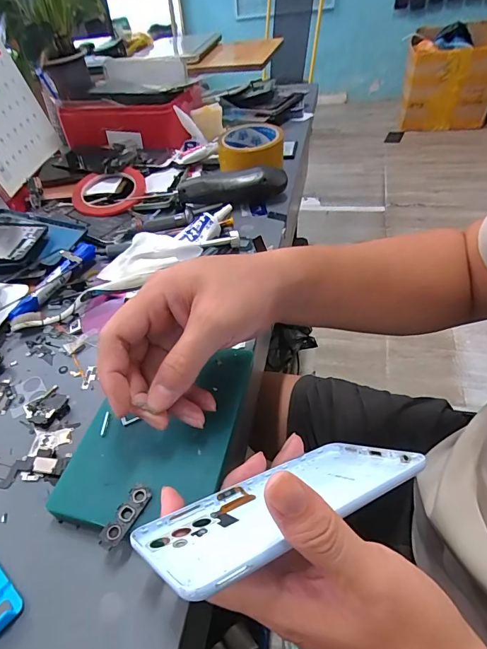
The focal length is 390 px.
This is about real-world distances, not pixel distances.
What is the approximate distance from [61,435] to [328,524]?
22.7 cm

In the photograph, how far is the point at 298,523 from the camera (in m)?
0.160

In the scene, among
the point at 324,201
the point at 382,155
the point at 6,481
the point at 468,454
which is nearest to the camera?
the point at 6,481

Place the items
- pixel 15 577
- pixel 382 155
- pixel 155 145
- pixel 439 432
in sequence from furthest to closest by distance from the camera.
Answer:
pixel 382 155
pixel 155 145
pixel 439 432
pixel 15 577

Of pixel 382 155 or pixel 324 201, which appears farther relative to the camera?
pixel 382 155

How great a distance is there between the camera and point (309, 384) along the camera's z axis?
63.7 centimetres

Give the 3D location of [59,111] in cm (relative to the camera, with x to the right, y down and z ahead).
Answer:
(-31.9, -35.8, 68.7)

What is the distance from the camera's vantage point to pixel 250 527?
0.197 meters

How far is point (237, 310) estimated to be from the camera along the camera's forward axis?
247mm

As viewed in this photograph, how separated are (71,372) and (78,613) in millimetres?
195

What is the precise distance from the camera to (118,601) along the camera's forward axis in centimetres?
21.0

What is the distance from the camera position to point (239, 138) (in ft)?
2.062

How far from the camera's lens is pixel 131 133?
0.663m

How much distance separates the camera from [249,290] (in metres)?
0.257

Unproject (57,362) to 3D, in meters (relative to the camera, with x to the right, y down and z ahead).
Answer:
(-0.179, 0.038, 0.358)

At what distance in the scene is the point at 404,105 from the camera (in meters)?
2.449

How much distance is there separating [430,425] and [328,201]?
1.662 m

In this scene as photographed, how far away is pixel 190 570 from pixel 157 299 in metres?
0.155

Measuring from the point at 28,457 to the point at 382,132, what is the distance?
279.5 cm

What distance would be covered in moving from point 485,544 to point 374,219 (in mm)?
1761

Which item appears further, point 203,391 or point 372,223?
point 372,223

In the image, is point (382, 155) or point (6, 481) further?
point (382, 155)

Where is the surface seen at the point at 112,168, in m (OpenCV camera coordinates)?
(-0.201, -0.228, 0.601)
